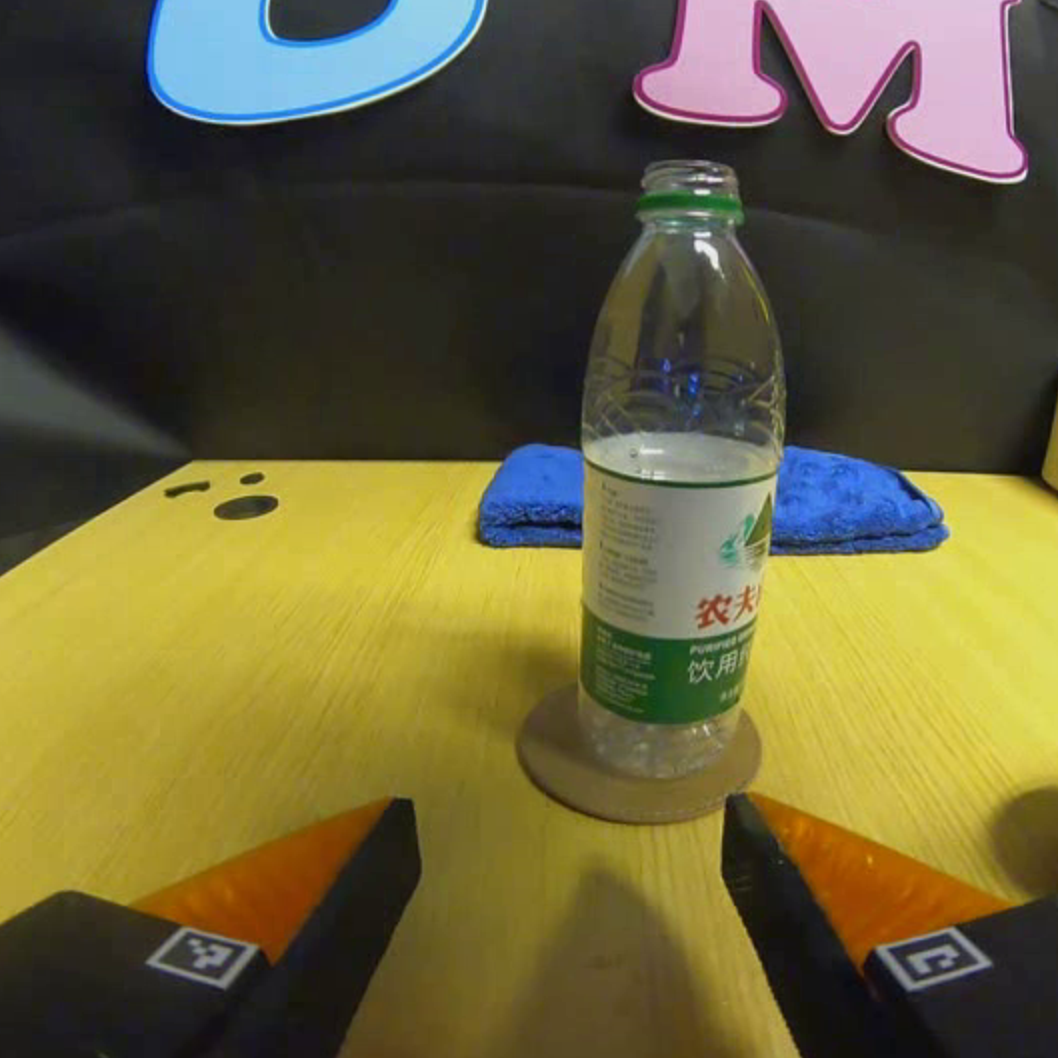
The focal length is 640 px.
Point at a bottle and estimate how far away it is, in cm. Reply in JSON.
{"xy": [687, 393], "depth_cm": 16.4}
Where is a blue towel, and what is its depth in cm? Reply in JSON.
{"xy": [847, 509], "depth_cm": 42.2}
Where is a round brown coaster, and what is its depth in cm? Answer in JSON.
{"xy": [589, 789], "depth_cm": 21.2}
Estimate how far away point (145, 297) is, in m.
0.426
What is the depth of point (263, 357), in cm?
47.6
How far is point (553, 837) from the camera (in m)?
0.193
